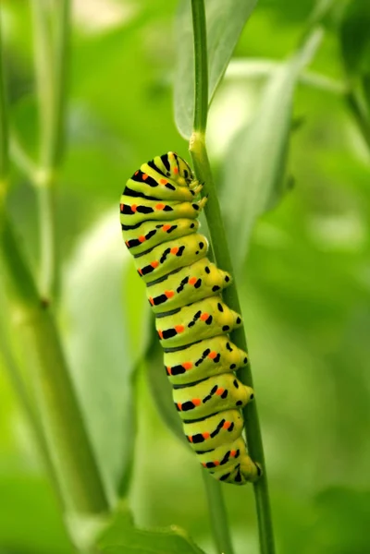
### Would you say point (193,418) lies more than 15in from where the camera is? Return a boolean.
False

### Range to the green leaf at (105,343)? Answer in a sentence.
It's about 8in away.

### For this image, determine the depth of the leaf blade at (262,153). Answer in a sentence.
It's about 7in away.

